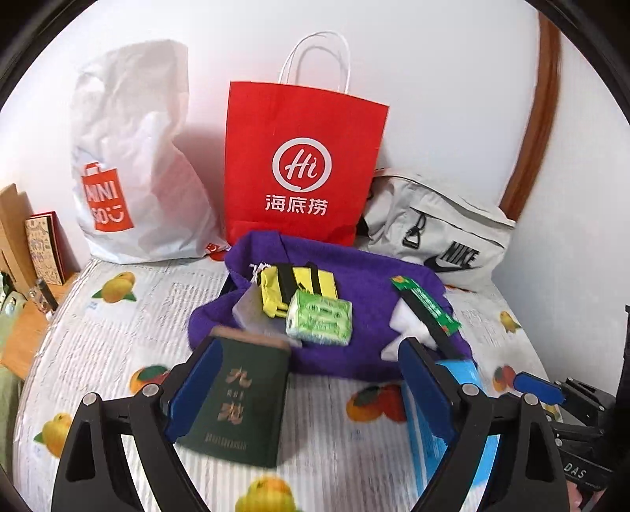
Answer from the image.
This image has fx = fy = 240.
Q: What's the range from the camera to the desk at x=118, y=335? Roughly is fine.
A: 23 cm.
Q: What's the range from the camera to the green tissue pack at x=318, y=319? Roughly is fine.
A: 27 cm.
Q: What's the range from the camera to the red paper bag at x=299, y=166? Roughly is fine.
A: 32 cm.
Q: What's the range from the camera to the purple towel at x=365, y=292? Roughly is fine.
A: 37 cm.
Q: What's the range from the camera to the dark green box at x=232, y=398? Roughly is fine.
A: 16 cm.
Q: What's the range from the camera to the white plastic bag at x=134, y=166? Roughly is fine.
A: 20 cm.
